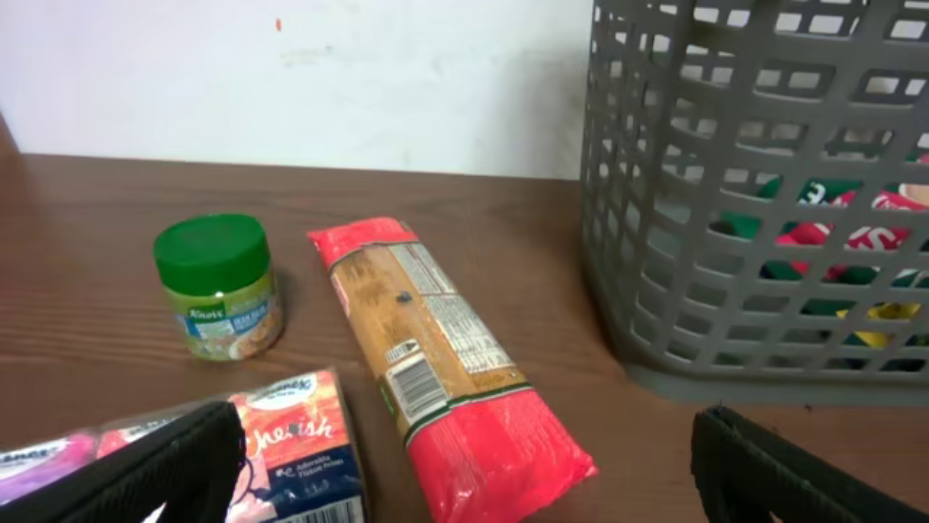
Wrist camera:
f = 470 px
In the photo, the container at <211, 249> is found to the left of the gripper.
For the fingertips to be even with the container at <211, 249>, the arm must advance 0.19 metres.
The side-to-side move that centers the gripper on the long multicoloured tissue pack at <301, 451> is 0.07 metres to the left.
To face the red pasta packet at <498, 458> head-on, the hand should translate 0.02 metres to the right and 0.12 metres down.
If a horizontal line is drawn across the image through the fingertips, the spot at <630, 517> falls below it.
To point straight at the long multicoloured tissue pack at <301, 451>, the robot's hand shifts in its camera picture down.
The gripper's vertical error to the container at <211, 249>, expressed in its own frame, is 0.05 metres down.
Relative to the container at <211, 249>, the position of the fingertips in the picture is lower.
